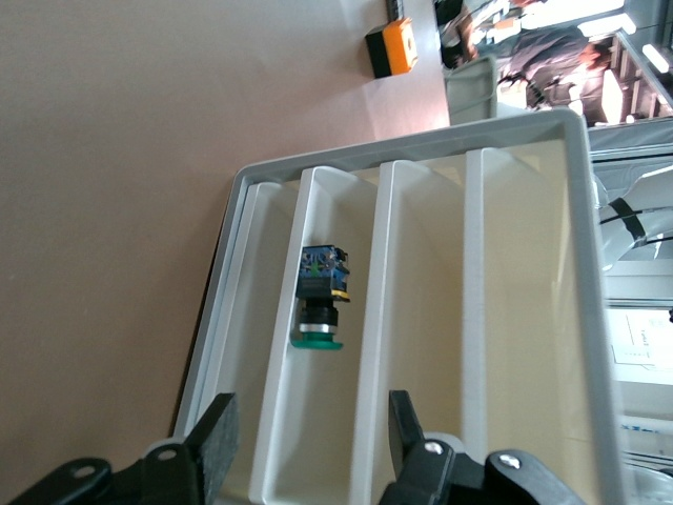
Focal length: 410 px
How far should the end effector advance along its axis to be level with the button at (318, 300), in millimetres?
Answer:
around 145mm
